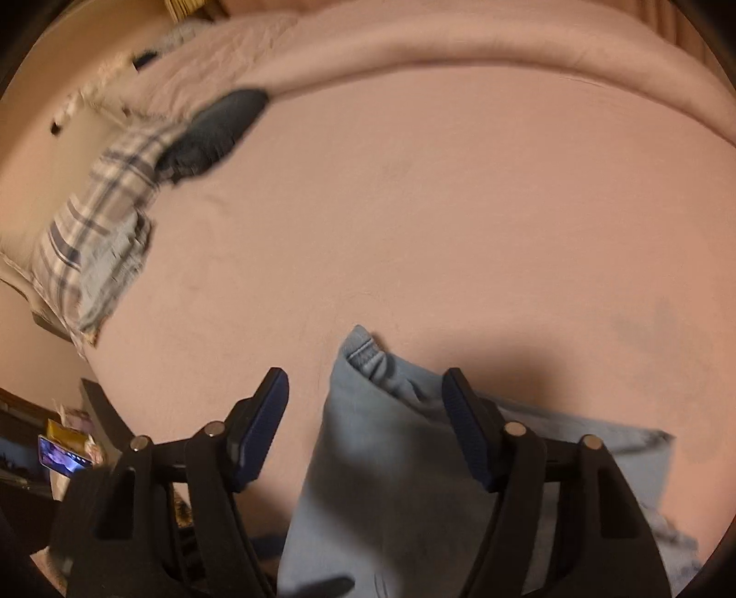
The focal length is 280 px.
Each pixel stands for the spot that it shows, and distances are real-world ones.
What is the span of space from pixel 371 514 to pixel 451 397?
0.082 metres

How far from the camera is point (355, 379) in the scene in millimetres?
151

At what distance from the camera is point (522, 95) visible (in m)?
0.218

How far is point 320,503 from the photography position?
128mm

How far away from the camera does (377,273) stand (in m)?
0.187

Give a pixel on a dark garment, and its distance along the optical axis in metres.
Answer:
(216, 129), 0.349 metres

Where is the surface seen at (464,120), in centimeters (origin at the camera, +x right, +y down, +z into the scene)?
(9.6, -18.2, 22.6)

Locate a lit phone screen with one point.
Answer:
(62, 456)

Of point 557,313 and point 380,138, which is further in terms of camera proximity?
point 380,138

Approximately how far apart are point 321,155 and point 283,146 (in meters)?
0.088

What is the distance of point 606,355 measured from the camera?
0.110 meters

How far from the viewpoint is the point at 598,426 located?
0.309 feet

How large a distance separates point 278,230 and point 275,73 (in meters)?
0.405

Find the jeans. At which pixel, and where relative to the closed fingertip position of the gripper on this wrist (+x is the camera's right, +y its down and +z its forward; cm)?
(364, 442), offset (-0.2, 3.5, 0.8)

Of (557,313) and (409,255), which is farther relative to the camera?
(409,255)

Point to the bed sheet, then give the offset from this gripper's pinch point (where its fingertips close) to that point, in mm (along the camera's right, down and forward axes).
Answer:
(460,207), offset (65, -105, 55)

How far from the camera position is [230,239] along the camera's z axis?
0.894ft

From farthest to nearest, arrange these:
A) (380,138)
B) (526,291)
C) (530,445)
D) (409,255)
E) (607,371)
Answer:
(380,138), (409,255), (526,291), (607,371), (530,445)

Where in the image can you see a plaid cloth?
(92, 230)

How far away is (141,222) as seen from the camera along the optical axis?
37.1 cm

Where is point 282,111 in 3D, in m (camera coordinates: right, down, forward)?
(-0.145, -0.337, 0.397)

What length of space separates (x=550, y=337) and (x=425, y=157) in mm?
177
